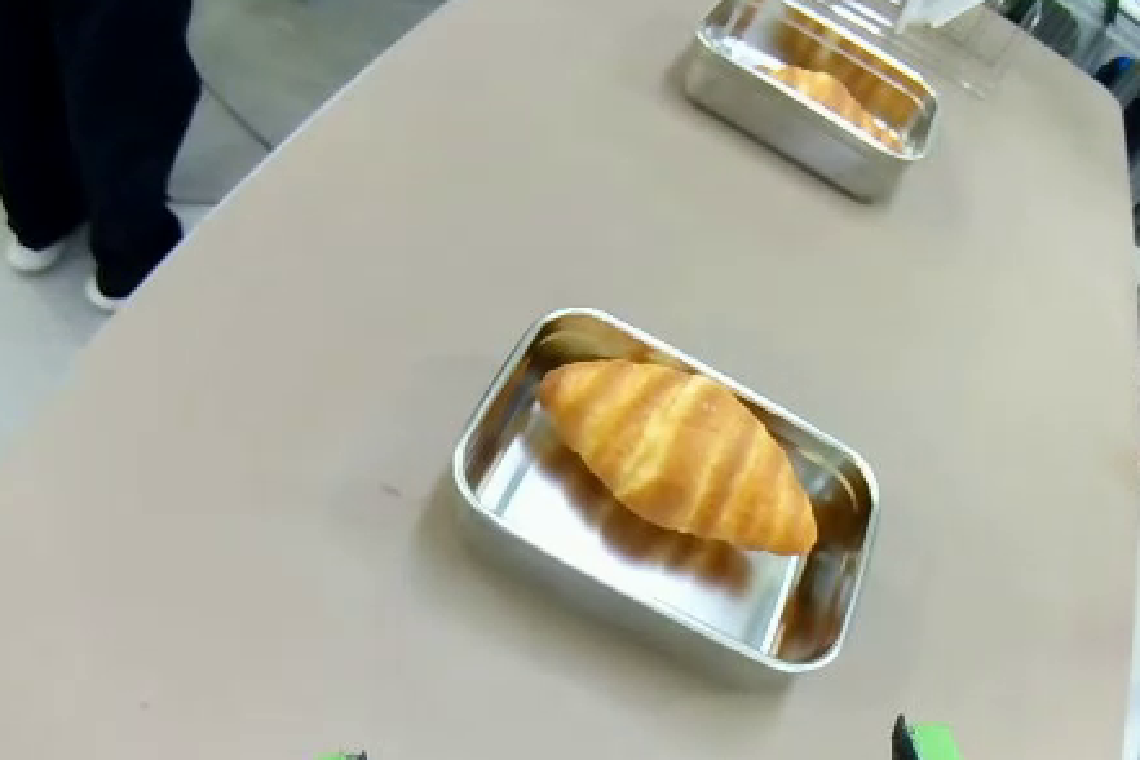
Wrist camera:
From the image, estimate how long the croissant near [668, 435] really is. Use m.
0.123 m
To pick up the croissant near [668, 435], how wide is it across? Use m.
0.070 m
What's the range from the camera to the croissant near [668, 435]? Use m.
0.421 m
